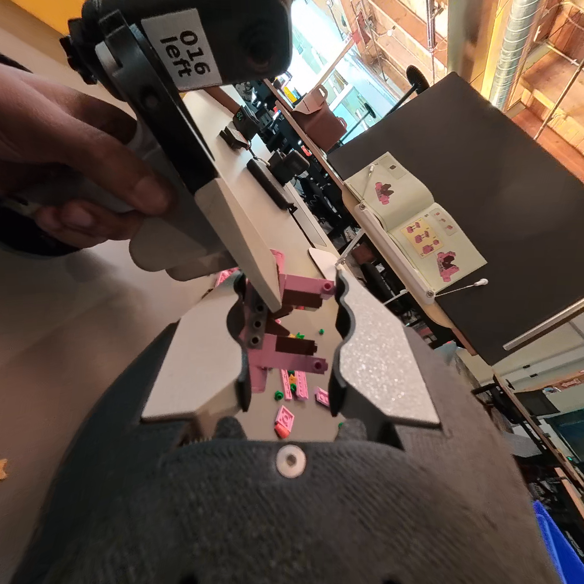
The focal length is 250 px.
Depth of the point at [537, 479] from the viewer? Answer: about 3299 mm
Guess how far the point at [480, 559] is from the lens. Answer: about 38 mm
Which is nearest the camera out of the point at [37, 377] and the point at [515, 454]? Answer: the point at [37, 377]
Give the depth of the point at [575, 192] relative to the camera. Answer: about 393 mm
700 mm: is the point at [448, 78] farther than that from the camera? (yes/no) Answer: no
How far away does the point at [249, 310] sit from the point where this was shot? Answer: about 125 mm
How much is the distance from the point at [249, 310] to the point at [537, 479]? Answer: about 5238 mm
